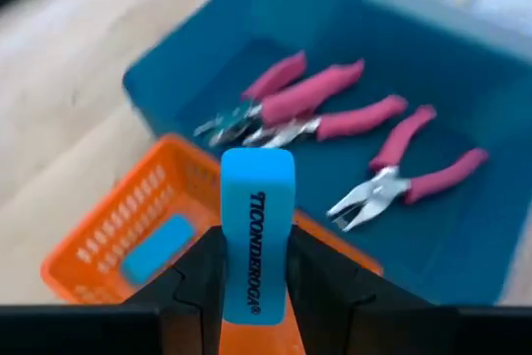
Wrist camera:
Work out which of the light-blue eraser at (x=257, y=168) and the orange tray is closer to the camera.
light-blue eraser
how wide would u say the light-blue eraser at (x=257, y=168) is
[m] Leave out the unit.
0.018
I want to know how far the pink pliers at (x=373, y=193) is from the camera. [m] Leave out the unit.
0.239
